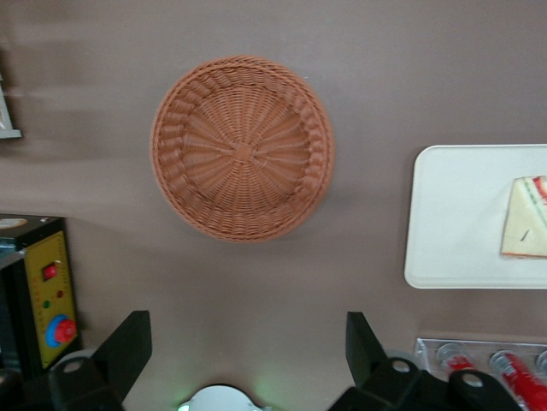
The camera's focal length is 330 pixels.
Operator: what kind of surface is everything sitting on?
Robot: plain grey-brown tabletop
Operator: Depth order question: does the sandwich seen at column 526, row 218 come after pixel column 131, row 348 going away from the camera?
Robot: yes
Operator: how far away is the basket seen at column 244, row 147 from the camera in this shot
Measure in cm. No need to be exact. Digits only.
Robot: 56
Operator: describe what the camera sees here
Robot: A top-down view past dark gripper fingers of a round woven basket, a white tray with a wedge-shaped packaged item, red cans in a clear holder, and a yellow and black control box with a red button.
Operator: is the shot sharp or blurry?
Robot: mostly sharp
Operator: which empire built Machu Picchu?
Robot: the Inca Empire
